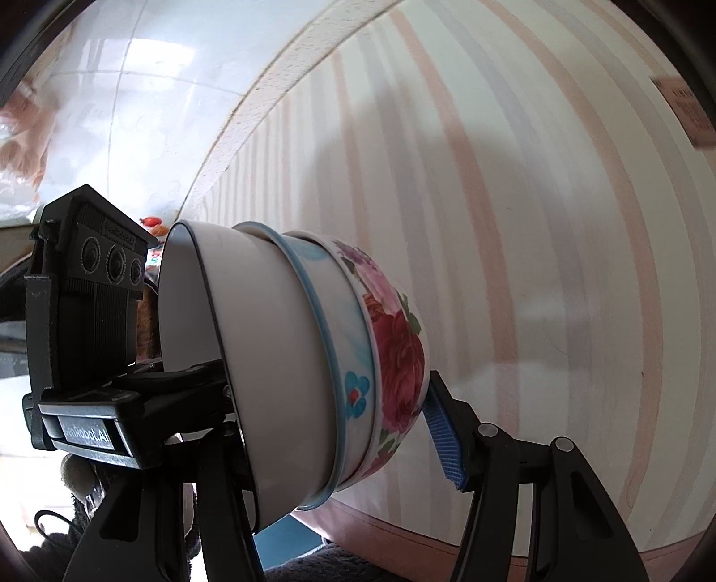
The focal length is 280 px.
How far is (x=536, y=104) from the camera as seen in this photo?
8.5 cm

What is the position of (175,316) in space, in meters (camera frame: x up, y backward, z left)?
(-0.010, -0.128, 0.101)

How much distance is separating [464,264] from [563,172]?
6.5 cm

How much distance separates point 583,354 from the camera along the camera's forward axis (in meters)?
0.081

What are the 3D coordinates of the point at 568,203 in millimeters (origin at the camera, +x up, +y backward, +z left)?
(38, -84, -85)

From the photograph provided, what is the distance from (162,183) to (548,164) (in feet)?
1.946

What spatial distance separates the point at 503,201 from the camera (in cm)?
10.6

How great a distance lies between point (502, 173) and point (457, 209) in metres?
0.030

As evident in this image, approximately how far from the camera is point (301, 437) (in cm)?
7.5

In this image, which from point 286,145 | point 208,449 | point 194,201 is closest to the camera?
point 208,449

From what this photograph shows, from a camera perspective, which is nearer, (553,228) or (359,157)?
(553,228)

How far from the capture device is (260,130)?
296 mm

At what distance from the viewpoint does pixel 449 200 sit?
0.418ft

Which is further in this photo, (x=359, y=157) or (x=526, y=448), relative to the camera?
(x=359, y=157)

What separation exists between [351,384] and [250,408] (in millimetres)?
32

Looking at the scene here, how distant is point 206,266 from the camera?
0.071 metres

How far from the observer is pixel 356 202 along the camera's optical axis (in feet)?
0.576
